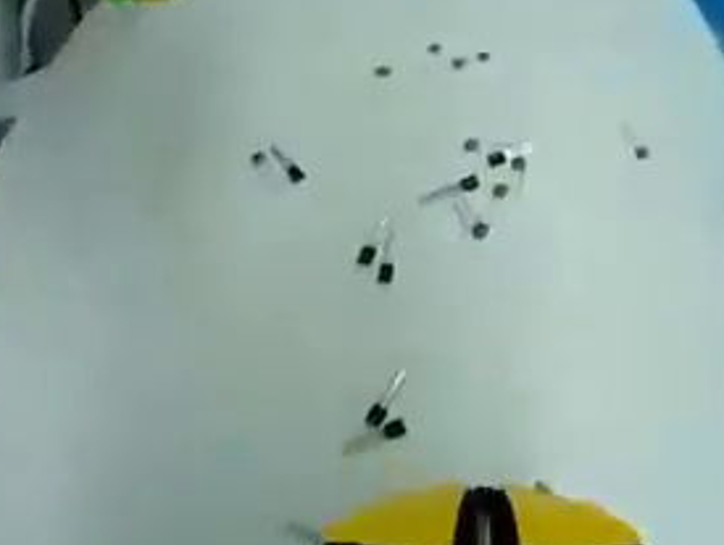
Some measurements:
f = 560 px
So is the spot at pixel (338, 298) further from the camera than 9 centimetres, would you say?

yep

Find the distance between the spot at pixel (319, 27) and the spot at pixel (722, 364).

Around 20.3 centimetres.

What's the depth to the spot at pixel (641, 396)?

I'd say 12.9 centimetres.

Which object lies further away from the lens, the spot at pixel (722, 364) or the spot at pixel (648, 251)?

The spot at pixel (648, 251) lies farther out.

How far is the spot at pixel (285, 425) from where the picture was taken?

About 14.1 centimetres.

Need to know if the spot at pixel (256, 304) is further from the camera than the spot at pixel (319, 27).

nope

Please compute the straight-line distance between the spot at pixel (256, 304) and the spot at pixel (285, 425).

roughly 3.7 centimetres

